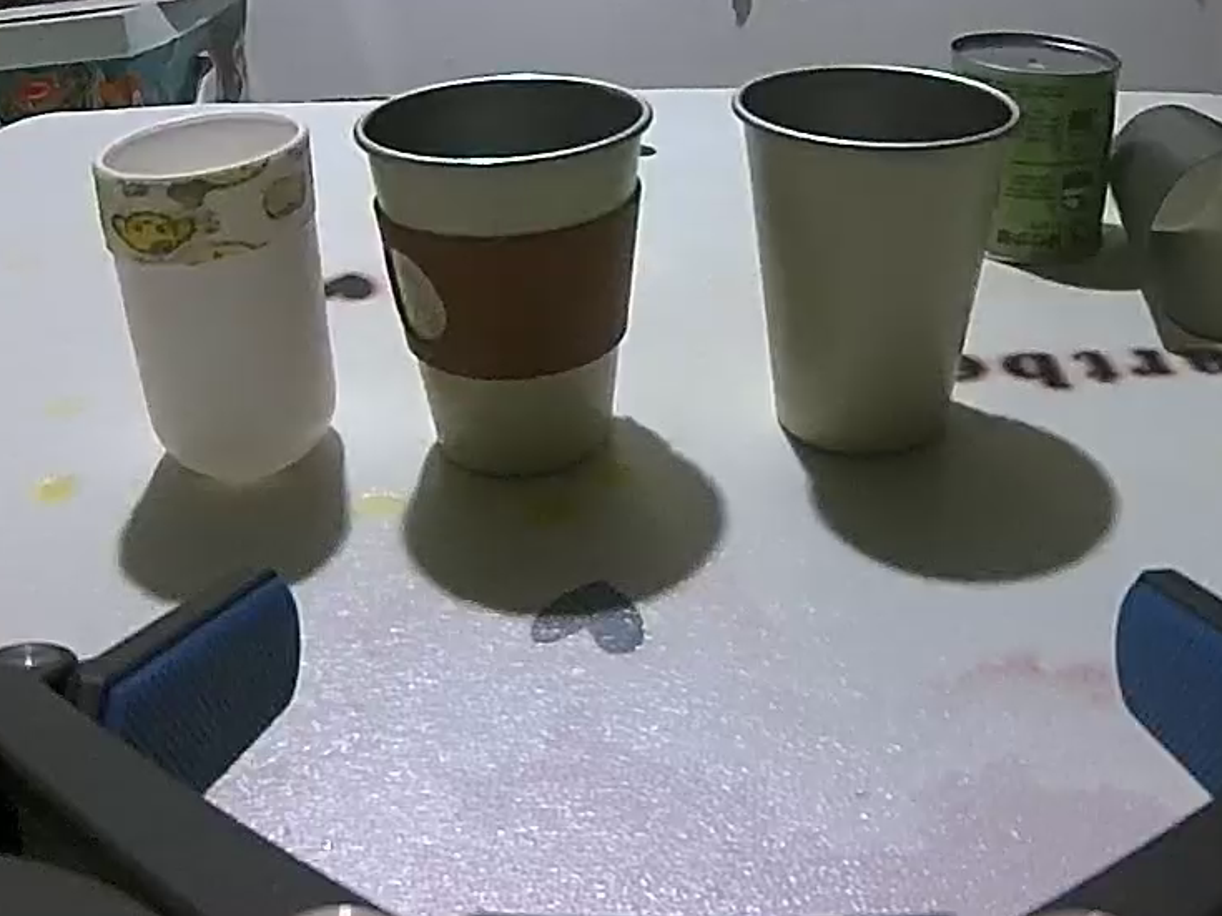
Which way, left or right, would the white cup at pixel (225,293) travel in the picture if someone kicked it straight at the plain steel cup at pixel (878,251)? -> Right.
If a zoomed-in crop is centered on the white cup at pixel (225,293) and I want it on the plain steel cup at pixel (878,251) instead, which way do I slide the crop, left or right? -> Right.
